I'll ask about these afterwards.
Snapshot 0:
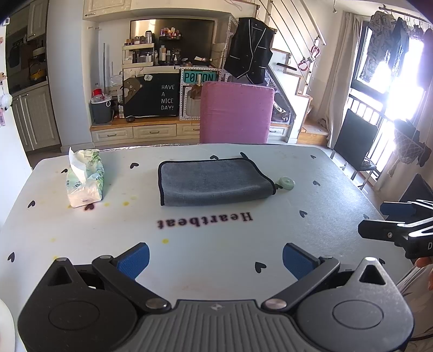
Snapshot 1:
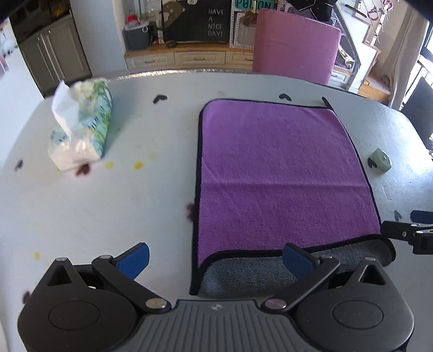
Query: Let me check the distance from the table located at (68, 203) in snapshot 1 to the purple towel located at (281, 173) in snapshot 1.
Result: around 32.1 cm
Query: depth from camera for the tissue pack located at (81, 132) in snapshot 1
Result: around 23.3 cm
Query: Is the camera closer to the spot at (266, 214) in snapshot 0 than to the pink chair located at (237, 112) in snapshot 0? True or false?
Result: true
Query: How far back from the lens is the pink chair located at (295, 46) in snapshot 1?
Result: around 119.6 cm
